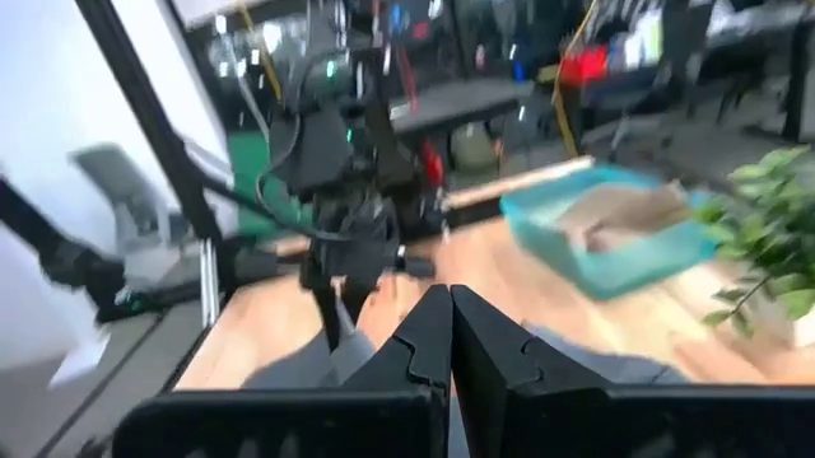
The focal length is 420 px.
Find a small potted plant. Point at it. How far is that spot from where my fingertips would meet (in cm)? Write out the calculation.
Where the fingertips would meet: at (455, 300), depth ≈ 10.9 cm
Small potted plant: at (759, 220), depth ≈ 34.5 cm
Forward = object depth - fingertip depth = 34.5 - 10.9 = 23.6 cm
Right of the fingertips ≈ 27.9 cm
Down from the fingertips ≈ -2.6 cm
Total distance = √(forward² + right² + down²) = √(23.6² + 27.9² + (-2.6)²) = 36.6 cm
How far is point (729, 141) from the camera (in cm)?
290.6
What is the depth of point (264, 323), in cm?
65.9
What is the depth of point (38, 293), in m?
2.73
